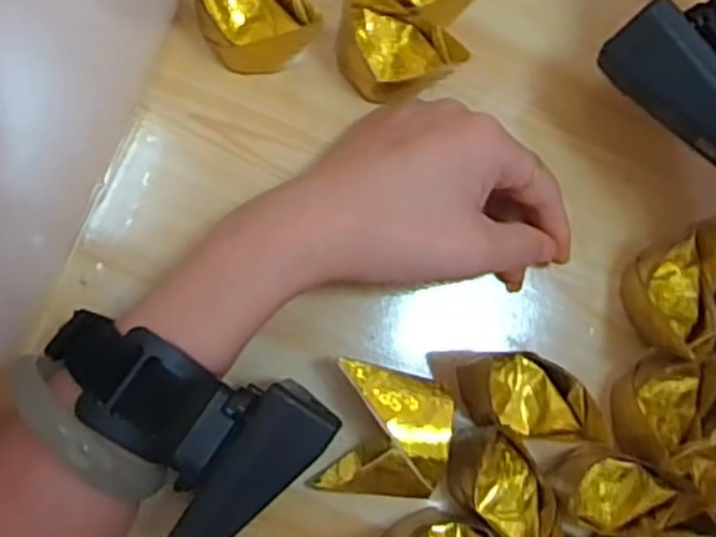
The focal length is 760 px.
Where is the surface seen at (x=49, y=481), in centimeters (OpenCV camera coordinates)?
(-9.7, 6.7, 23.9)

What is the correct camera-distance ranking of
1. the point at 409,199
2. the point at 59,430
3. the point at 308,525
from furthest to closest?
the point at 308,525
the point at 409,199
the point at 59,430

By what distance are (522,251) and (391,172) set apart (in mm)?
64

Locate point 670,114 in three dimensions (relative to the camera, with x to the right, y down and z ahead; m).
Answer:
(0.124, -0.061, 0.304)

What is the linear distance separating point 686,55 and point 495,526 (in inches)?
7.73

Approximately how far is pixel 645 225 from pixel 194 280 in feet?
0.690

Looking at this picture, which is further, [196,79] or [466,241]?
[196,79]

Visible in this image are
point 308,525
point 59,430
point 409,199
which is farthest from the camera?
point 308,525

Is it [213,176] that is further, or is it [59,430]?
[213,176]

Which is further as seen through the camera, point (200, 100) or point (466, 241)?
point (200, 100)

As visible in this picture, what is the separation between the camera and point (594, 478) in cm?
31.6

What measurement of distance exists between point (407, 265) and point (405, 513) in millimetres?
112

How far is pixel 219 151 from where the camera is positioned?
0.318 meters

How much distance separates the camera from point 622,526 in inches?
12.33

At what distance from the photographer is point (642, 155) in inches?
13.96

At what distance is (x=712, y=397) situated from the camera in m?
0.318

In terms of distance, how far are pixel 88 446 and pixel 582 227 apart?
9.19 inches

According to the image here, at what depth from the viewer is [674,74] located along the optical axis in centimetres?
29.5

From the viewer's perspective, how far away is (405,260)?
0.272m

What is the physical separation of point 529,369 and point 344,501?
9.4 cm

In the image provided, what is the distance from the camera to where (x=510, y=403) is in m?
0.314

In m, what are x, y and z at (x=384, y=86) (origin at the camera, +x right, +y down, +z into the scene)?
(0.011, -0.076, 0.316)

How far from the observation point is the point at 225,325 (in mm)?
256
